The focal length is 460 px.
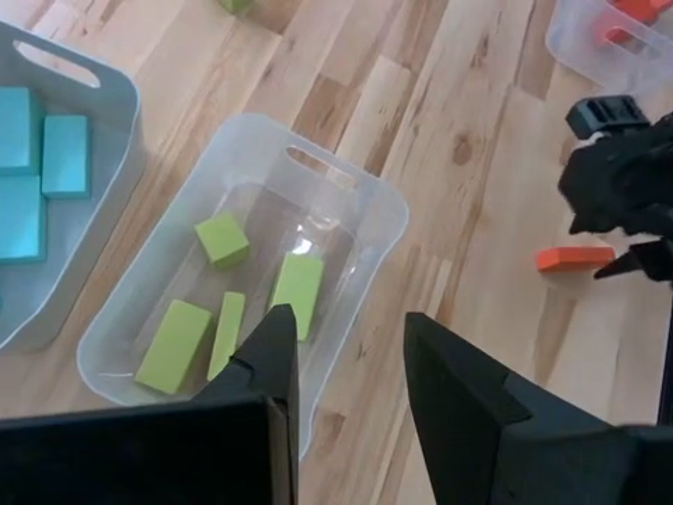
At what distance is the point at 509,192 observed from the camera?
433mm

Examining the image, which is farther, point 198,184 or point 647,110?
point 647,110

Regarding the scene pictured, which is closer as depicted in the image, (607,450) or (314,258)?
(607,450)

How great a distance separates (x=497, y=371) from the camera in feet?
0.24

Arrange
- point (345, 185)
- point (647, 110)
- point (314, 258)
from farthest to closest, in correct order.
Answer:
point (647, 110)
point (345, 185)
point (314, 258)

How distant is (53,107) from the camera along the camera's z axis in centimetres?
34.9

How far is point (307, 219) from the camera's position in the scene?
0.38 metres

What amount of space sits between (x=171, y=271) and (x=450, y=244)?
236mm

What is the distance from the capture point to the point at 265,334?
87 mm

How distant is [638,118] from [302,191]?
10.42 inches

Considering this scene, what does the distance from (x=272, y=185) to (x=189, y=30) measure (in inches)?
6.41

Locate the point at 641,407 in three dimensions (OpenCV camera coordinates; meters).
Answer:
(0.277, 0.141, 0.406)

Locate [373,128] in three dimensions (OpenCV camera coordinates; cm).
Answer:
(3.4, -11.4, 41.8)

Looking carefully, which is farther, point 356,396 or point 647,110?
point 647,110

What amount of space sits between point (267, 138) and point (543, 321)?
0.944 ft

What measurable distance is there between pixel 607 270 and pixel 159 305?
0.36m

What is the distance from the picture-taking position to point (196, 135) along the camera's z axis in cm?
37.9

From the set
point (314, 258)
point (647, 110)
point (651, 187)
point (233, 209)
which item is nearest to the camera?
point (651, 187)

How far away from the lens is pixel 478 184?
0.43 meters

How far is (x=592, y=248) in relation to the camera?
1.323 ft

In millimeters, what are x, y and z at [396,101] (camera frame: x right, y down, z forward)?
(57, -143, 431)

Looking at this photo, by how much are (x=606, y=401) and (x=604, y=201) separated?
0.721 feet

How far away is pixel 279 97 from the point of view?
40.5cm
